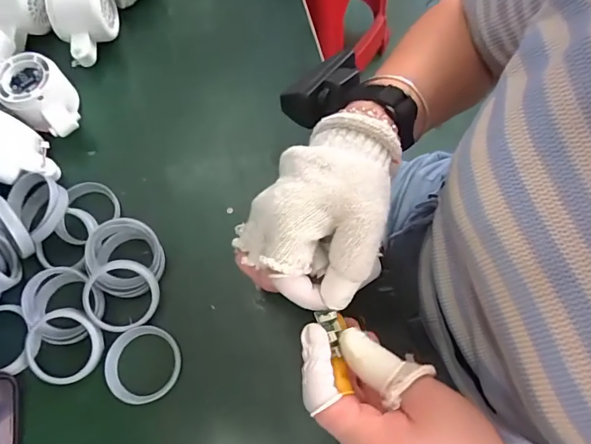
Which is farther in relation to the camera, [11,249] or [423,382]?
[11,249]

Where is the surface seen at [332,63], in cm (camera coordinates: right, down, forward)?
(2.9, -12.5, 35.3)

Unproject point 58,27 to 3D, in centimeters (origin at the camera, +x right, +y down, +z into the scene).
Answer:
(-24.0, -19.6, 45.2)

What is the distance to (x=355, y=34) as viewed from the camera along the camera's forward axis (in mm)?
1395

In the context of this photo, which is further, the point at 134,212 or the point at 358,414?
the point at 134,212

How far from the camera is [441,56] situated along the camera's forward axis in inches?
14.23

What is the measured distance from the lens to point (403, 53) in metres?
0.378

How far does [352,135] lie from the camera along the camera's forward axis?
0.980ft

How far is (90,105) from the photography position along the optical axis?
45.3cm

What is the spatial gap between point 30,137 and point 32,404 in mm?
232

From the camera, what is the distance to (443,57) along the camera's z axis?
0.360m

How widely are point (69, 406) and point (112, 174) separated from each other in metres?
0.206

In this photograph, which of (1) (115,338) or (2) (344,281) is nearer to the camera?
(2) (344,281)

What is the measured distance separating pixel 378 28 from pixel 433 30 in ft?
3.402

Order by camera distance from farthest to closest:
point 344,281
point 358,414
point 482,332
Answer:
point 482,332
point 344,281
point 358,414

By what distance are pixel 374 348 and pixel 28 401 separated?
290 mm

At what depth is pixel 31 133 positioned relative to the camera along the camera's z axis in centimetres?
41.1

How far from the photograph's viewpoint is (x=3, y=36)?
436 millimetres

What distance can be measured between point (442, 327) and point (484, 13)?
0.881 feet

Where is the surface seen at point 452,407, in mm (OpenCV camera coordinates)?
(86, 102, 246)

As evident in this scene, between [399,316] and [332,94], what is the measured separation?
241 mm

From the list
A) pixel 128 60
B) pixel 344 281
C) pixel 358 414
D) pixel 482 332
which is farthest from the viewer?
pixel 128 60

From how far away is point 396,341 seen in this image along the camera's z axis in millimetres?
444
